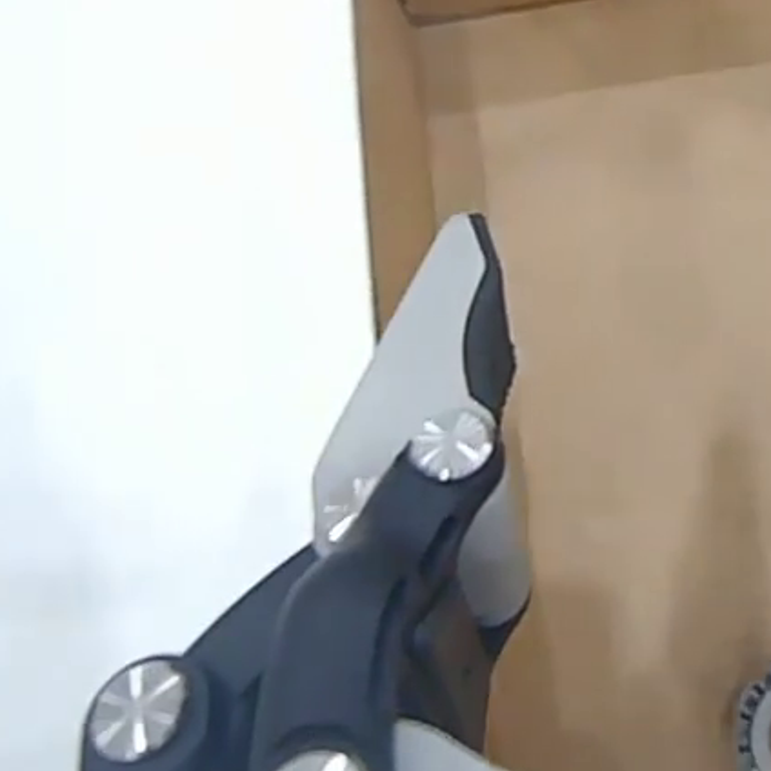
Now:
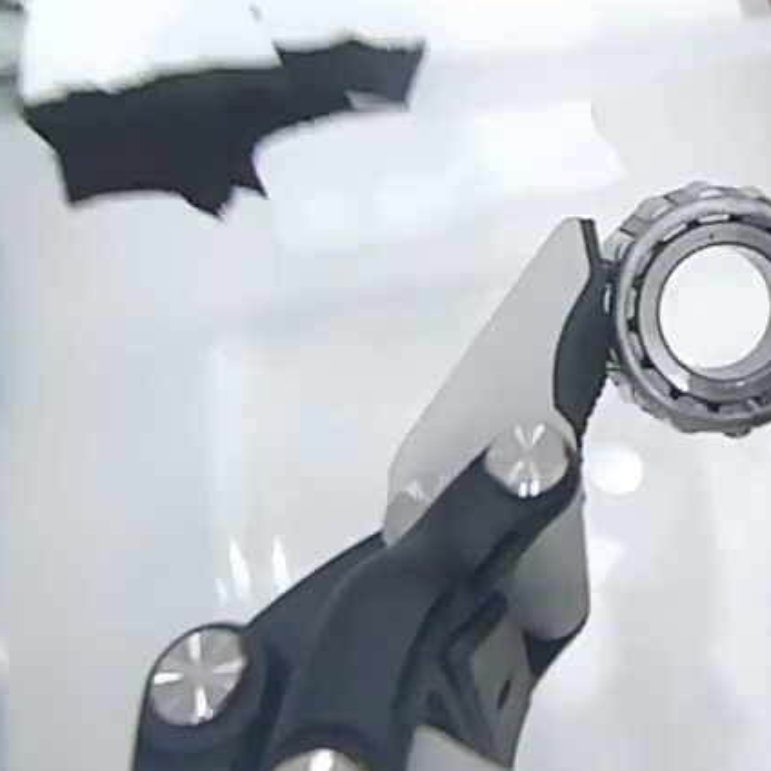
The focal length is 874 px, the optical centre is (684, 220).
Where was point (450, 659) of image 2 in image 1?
on the gripper
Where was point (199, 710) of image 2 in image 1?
on the gripper
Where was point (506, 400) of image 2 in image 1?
moved
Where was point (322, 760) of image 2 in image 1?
on the gripper
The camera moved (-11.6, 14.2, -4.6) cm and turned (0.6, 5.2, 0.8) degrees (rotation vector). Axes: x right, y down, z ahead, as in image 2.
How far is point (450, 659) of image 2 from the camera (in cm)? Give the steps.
In image 1: it moves with the camera, so can't triangulate
Estimated depth ≈ 7.5 cm
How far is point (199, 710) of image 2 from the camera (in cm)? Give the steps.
In image 1: it moves with the camera, so can't triangulate
Estimated depth ≈ 6.8 cm
